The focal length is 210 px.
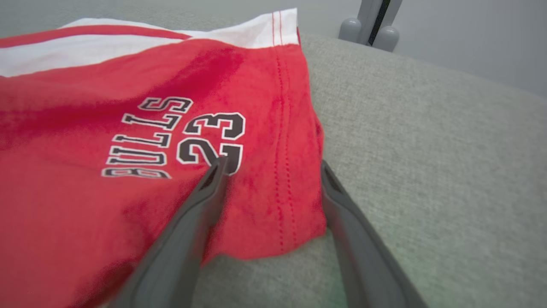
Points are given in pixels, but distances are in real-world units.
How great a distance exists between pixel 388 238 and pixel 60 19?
1.135 feet

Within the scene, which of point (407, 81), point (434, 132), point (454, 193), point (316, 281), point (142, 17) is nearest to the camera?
point (316, 281)

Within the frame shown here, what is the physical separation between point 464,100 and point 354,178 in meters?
0.123

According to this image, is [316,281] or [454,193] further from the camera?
[454,193]

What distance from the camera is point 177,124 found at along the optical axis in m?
0.118

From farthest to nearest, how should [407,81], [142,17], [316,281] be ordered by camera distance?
1. [142,17]
2. [407,81]
3. [316,281]

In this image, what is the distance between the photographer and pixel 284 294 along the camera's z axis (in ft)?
0.269

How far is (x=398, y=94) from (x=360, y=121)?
47 mm

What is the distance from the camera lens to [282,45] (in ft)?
0.499

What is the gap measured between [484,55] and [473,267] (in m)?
0.438

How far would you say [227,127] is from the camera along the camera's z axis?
0.389 ft

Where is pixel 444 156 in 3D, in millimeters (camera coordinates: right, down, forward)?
(104, 3, 124)

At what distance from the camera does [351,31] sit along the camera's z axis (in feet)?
1.349

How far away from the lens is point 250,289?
0.082 m

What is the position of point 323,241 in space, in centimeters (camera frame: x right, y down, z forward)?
(2.2, 3.9, 9.1)

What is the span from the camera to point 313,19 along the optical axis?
42.1cm

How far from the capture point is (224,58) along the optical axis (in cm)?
14.0

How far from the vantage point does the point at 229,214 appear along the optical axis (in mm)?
93

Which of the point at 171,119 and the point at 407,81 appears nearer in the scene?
the point at 171,119

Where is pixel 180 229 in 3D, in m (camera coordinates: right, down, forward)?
(-0.029, 0.025, 0.066)

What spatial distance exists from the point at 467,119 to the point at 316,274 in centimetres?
15.1

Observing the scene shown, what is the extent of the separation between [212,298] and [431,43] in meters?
0.495

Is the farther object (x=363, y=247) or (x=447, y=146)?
(x=447, y=146)
